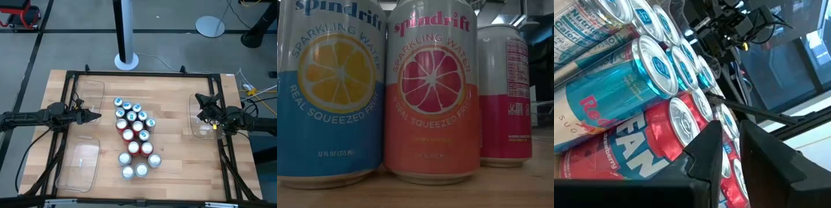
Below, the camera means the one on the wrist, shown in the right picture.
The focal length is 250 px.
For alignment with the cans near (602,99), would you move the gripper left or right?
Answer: left
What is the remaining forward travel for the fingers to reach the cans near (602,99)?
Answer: 6.6 cm
